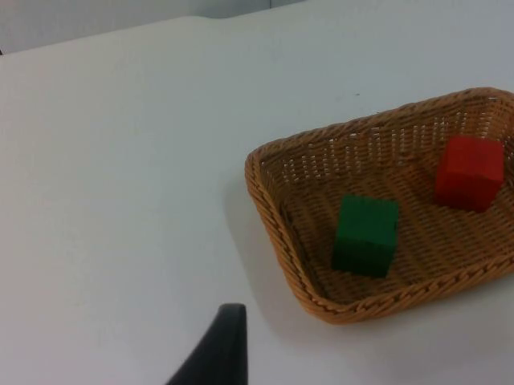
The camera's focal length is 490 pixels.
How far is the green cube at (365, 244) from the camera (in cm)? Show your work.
Actual size ≈ 6.7 cm
Edge pixels: (361, 275), (372, 198)
Size in the image = √((372 − 361)² + (275 − 198)²) = 78 px
Distance from the camera = focal length × actual size / size in the image = 490 × 6.7 / 78 = 42.1 cm
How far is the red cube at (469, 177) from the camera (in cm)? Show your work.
Actual size ≈ 6.7 cm
Edge pixels: (465, 208), (476, 138)
Size in the image = √((476 − 465)² + (208 − 138)²) = 71 px
Distance from the camera = focal length × actual size / size in the image = 490 × 6.7 / 71 = 46.2 cm
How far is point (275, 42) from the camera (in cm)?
69.3
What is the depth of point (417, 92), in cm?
61.4
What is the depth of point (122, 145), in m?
0.562
